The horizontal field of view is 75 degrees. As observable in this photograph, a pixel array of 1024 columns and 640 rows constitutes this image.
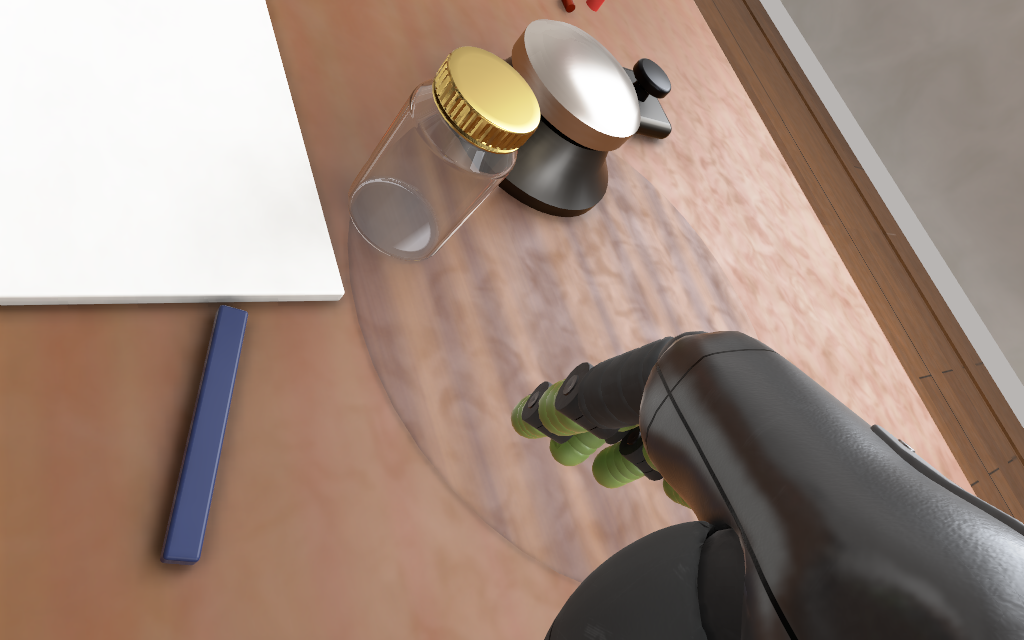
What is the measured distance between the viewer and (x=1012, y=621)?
0.208 feet

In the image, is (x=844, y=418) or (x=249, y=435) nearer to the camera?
(x=844, y=418)

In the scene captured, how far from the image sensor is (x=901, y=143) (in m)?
3.95

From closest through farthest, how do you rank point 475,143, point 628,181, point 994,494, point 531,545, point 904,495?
point 904,495 → point 475,143 → point 531,545 → point 628,181 → point 994,494

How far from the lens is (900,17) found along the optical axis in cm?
393.5

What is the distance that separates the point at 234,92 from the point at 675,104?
579mm

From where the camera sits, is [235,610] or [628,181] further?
[628,181]

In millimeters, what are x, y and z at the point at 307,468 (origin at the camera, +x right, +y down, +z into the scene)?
(-106, 77, 344)

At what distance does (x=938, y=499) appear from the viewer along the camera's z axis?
0.08m

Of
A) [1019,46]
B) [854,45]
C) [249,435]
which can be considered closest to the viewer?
[249,435]

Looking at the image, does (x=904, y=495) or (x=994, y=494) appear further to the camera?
(x=994, y=494)

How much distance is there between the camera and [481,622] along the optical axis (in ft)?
1.18

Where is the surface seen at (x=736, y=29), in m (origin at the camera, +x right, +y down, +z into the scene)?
(1.221, -1.580, 3.607)

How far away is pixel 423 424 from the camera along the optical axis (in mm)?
396

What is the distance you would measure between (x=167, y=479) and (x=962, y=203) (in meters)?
4.41

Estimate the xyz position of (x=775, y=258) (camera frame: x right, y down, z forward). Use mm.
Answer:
(315, -73, 792)

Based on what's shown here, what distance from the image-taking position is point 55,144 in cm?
33.8

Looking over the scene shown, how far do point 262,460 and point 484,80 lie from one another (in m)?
0.24

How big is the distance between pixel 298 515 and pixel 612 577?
268 mm

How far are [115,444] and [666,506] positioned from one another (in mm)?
353

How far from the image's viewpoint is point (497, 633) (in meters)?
0.36

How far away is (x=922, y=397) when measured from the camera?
2.69 meters

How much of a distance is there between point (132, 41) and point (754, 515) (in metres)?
0.44
